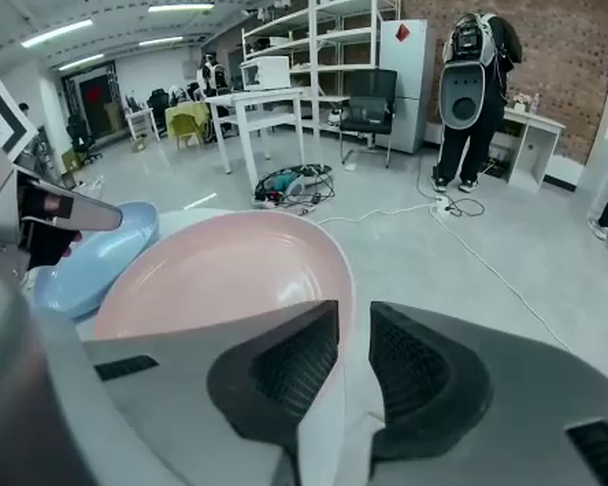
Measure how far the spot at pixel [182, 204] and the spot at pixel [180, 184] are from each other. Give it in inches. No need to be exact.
20 in.

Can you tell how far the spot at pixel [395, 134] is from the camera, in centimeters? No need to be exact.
198 cm.

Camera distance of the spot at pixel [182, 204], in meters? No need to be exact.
1.71 m.

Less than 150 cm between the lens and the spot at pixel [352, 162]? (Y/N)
N.

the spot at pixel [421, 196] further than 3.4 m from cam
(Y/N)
N.

